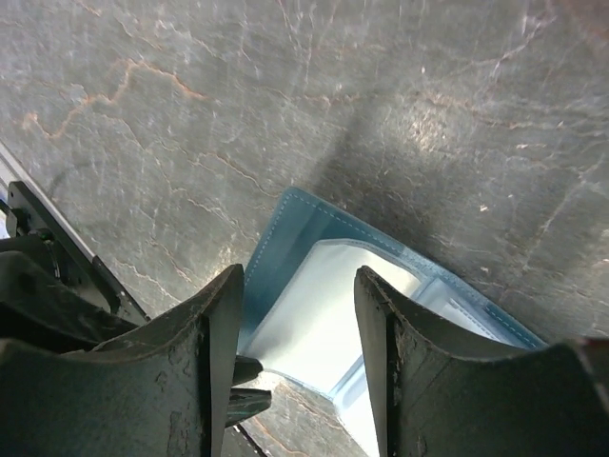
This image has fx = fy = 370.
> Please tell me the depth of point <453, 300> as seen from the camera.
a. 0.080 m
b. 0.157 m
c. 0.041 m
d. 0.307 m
b.
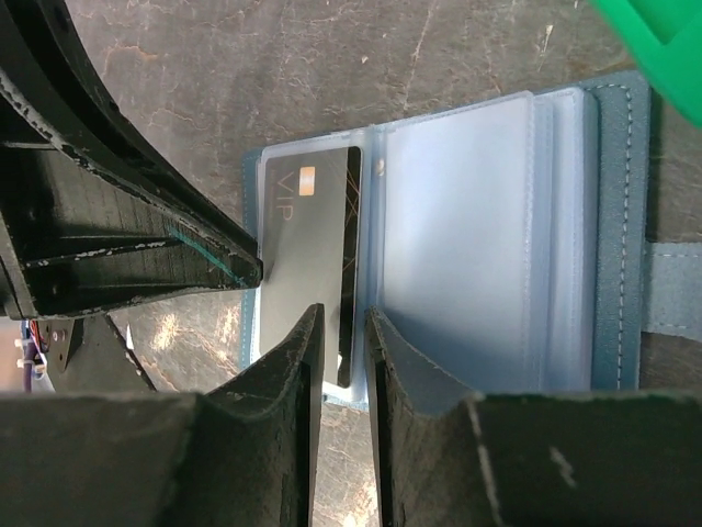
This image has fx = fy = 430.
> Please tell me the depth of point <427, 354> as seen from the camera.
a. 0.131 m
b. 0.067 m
a.
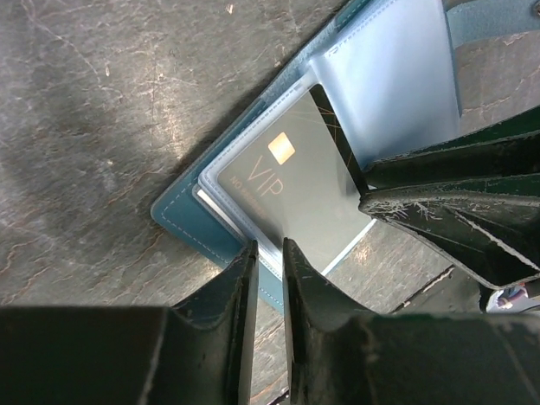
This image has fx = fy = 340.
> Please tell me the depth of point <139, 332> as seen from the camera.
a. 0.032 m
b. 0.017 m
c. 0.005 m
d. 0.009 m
a.
